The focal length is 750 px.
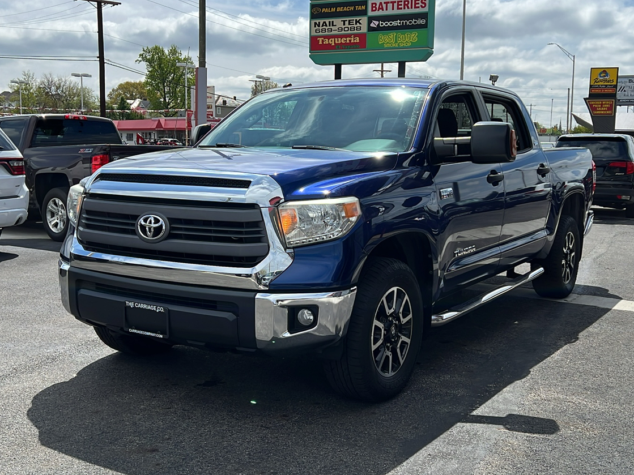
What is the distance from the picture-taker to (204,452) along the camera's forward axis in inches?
140

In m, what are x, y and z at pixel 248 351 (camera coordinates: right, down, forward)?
(-0.34, 0.57, 3.76)

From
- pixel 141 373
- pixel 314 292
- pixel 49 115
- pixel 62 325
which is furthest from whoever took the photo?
pixel 49 115

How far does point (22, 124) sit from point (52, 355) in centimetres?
771

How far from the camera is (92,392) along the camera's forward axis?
14.4 ft

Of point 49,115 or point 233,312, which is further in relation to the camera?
point 49,115

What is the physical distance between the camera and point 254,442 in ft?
12.1

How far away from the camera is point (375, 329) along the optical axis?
4109 millimetres

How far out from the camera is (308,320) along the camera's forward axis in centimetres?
369

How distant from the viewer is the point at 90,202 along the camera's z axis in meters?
4.24

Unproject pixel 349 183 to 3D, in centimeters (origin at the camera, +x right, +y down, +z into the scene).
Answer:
(17, -28, 395)

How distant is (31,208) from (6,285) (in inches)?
180

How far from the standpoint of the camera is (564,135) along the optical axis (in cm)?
1656

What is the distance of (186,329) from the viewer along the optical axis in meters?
3.80

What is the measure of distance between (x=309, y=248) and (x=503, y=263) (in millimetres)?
2575

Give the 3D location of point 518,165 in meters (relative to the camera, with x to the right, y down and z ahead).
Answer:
(1.59, -0.57, 5.93)

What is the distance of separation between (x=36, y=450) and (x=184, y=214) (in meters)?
1.32

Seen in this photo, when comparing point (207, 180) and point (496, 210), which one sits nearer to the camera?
point (207, 180)

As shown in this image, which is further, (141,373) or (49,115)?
(49,115)

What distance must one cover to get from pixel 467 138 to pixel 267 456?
2.44m

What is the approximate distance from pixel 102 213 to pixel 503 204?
2934 mm

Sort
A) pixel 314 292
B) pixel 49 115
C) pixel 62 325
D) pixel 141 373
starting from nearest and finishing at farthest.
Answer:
pixel 314 292, pixel 141 373, pixel 62 325, pixel 49 115

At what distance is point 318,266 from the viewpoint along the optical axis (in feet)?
12.2
